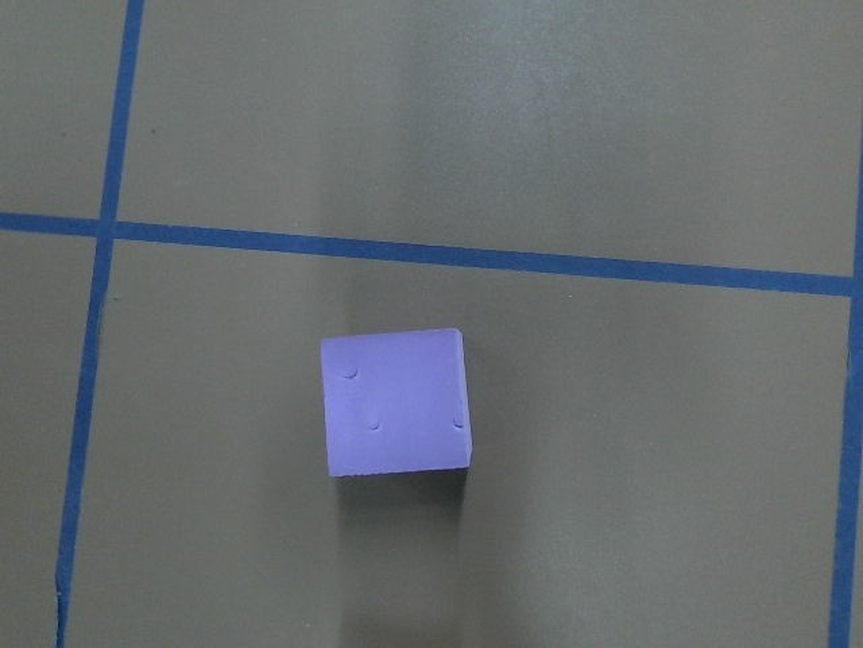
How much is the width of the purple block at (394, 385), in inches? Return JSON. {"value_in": 2.4}
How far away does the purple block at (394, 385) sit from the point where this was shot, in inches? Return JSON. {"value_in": 10.6}
